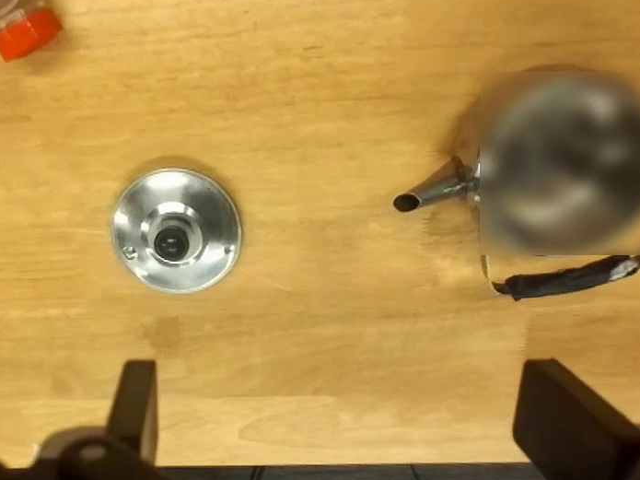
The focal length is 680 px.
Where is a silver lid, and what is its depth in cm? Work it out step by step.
Position in the image: (201, 216)
Edge pixels: (111, 231), (241, 231)
Span in the image = 241 − 111 = 130 px
Actual span ≈ 9.5 cm
Depth = focal length × actual span / span in the image = 680 × 9.5 / 130 = 49.7 cm
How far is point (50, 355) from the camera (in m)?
0.56
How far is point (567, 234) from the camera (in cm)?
42.6
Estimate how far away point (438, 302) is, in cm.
51.5
